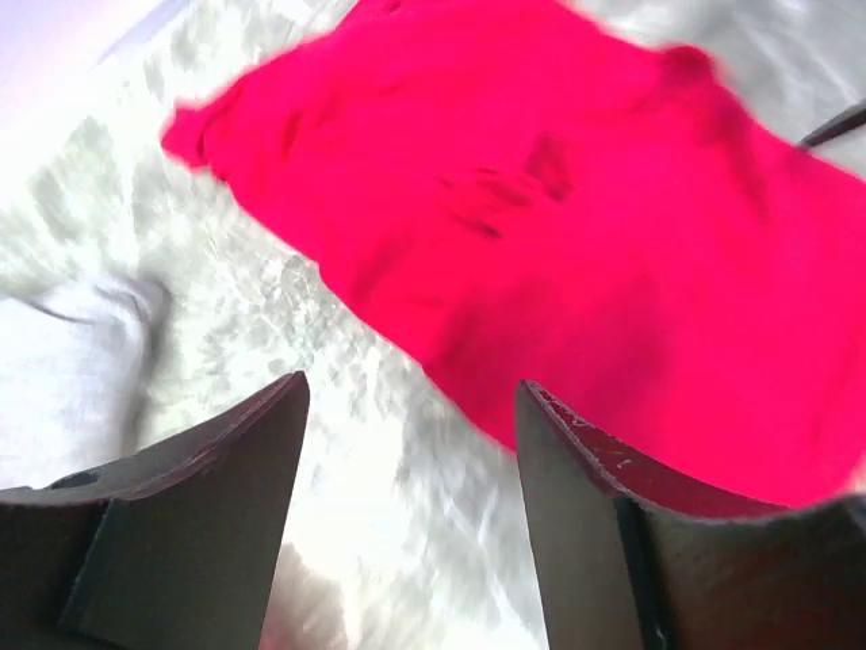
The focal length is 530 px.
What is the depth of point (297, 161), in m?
0.288
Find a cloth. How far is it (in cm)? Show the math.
Location: (543, 199)
Endpoints: (334, 31), (857, 456)
Apparent size = √((857 − 334)² + (456 − 31)²) = 674 px
Physical size ≈ 34.0 cm
Distance from the camera = focal length × physical size ÷ apparent size = 530 × 34.0 ÷ 674 = 26.7 cm
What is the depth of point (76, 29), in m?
0.302
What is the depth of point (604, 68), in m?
0.294
